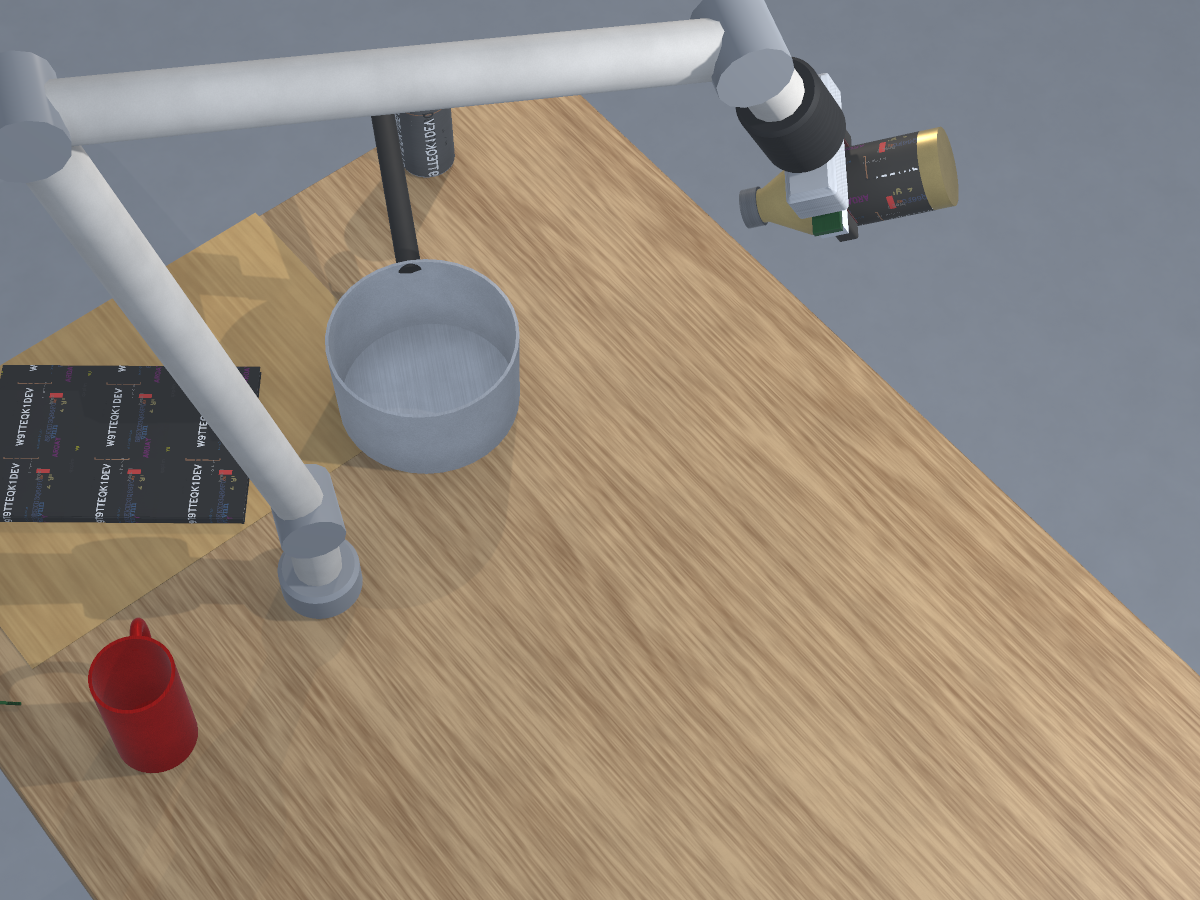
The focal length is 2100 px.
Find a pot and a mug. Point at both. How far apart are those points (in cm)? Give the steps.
Pot: at (422, 348), depth ≈ 193.9 cm
Mug: at (136, 686), depth ≈ 172.0 cm
Offset across the image ≈ 36.0 cm
Depth offset = 193.9 − 172.0 = 21.9 cm
Total distance = √(offset across the image² + depth offset²) = √(36.0² + 21.9²) = 42.1 cm
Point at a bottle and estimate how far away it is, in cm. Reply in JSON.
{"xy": [873, 183], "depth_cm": 152.7}
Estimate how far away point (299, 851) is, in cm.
168.1
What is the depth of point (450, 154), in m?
2.04
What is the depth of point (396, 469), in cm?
187.3
